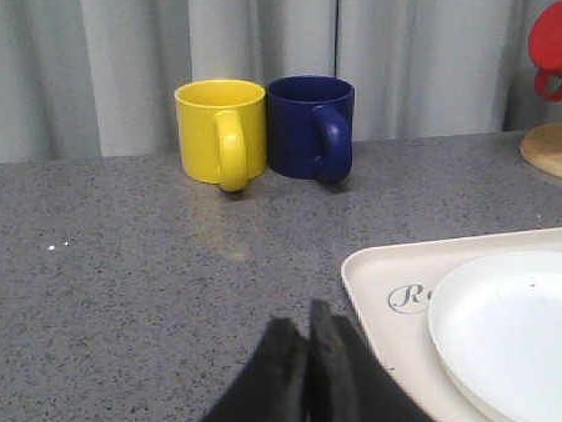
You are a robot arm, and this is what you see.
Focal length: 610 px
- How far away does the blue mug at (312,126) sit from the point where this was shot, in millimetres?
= 580
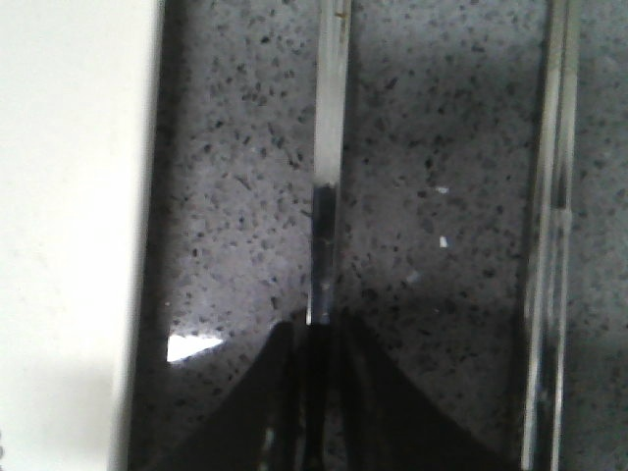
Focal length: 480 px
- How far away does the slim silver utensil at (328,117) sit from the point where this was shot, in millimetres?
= 128
